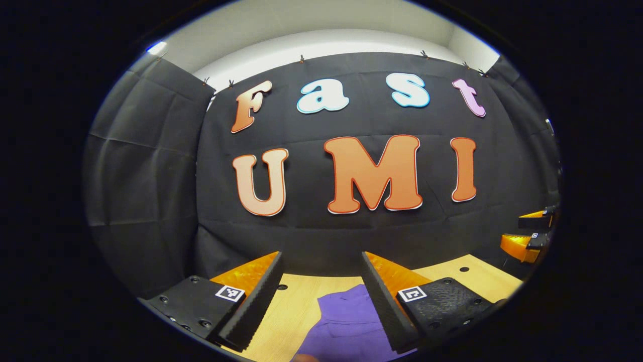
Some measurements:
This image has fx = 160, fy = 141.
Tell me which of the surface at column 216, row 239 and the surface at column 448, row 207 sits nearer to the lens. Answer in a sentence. Looking at the surface at column 216, row 239 and the surface at column 448, row 207, the camera sits closer to the surface at column 448, row 207.
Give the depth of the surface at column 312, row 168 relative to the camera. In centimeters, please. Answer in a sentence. Relative to the camera, the surface at column 312, row 168 sits at a depth of 64.5 cm.
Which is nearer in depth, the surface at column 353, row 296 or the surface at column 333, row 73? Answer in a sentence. Comparing how far the surface at column 353, row 296 and the surface at column 333, row 73 are from the camera, the nearer is the surface at column 353, row 296.
